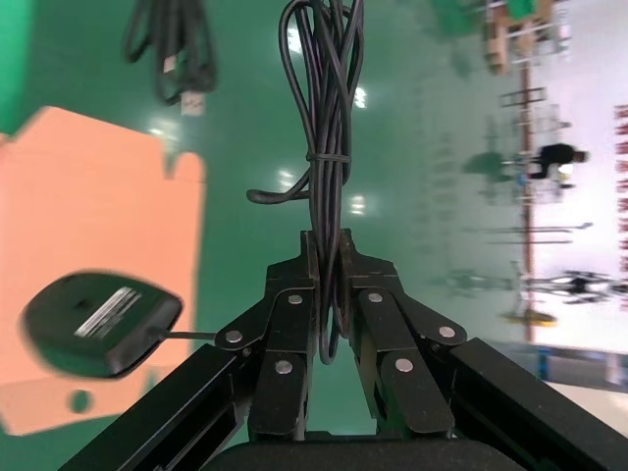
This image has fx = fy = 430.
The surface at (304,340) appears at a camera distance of 9.9cm.
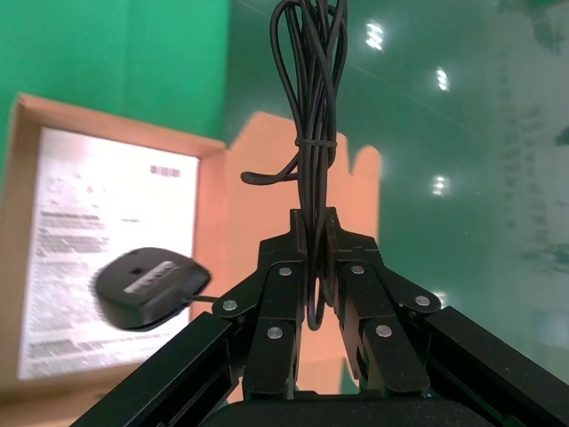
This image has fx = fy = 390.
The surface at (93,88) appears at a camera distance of 35.6cm.
